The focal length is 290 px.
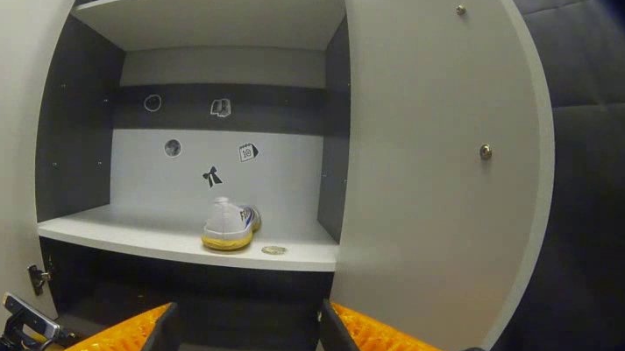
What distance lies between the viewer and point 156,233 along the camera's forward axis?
1.289 feet

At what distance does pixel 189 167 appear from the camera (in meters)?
0.577

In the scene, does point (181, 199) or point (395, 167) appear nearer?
point (395, 167)

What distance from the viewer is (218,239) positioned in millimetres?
351

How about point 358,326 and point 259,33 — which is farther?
point 259,33

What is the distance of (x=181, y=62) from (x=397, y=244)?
2.023ft

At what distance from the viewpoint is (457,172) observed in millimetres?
152

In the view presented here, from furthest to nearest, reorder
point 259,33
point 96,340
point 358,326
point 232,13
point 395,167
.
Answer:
point 259,33, point 232,13, point 395,167, point 358,326, point 96,340

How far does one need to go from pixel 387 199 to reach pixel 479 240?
0.396ft

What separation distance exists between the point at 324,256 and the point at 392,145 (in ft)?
0.706

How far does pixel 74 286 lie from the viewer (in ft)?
1.123

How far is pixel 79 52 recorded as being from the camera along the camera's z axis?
0.340 meters

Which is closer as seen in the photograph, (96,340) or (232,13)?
(96,340)

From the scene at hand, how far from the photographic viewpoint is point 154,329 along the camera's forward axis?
92mm

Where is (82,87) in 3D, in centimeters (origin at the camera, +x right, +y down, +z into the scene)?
(-42.6, -20.6, 38.0)

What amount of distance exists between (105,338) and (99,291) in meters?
0.498

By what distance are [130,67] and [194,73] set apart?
16.9 centimetres

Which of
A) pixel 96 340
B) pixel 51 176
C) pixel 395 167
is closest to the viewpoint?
pixel 96 340

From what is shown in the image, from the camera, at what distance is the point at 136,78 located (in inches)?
20.89

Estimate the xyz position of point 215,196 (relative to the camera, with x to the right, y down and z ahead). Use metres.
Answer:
(-0.214, 0.052, 0.593)

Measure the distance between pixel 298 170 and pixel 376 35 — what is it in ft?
1.333

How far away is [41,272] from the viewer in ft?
0.840

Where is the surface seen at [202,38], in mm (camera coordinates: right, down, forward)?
(-220, -346, 509)
